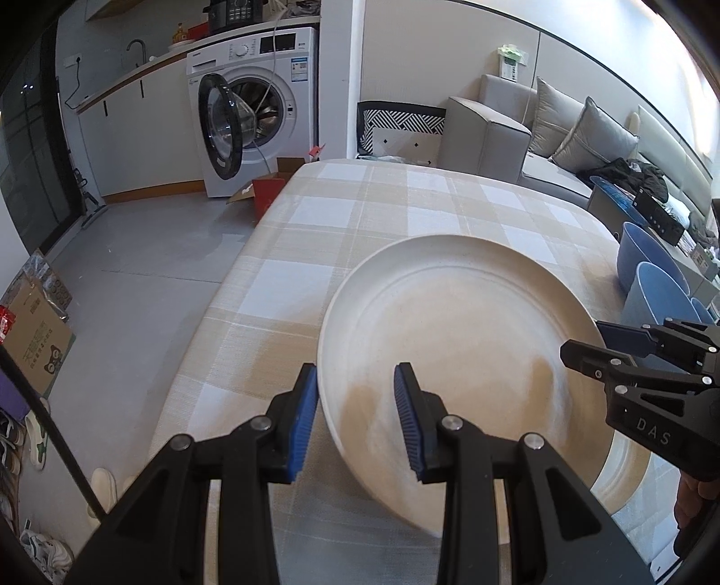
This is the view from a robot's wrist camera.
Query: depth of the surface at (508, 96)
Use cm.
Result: 105.8 cm
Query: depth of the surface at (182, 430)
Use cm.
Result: 15.7 cm
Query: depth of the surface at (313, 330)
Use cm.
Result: 22.6 cm
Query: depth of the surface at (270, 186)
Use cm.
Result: 92.2 cm
